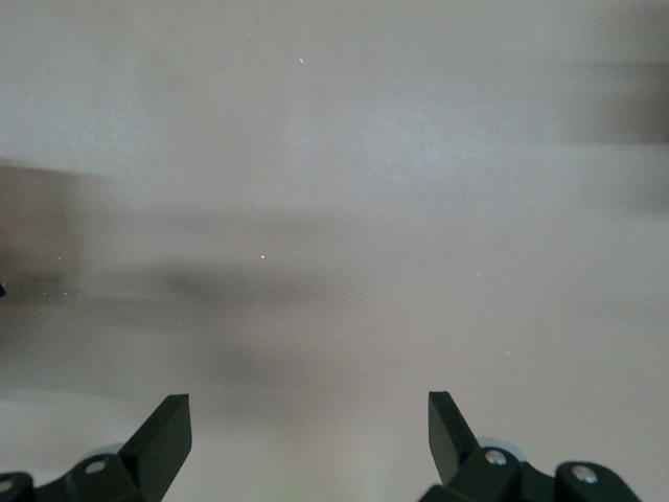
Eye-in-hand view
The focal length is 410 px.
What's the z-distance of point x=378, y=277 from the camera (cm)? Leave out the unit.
58.8
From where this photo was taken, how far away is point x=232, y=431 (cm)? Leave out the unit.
65.3
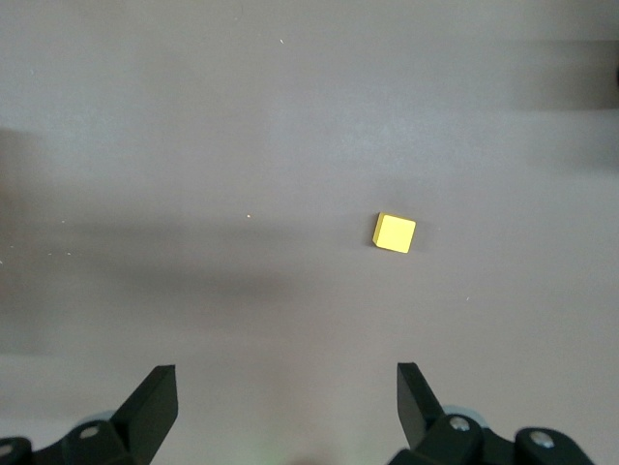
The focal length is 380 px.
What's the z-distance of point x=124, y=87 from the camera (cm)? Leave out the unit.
58.5
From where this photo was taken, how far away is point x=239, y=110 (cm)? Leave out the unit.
58.6
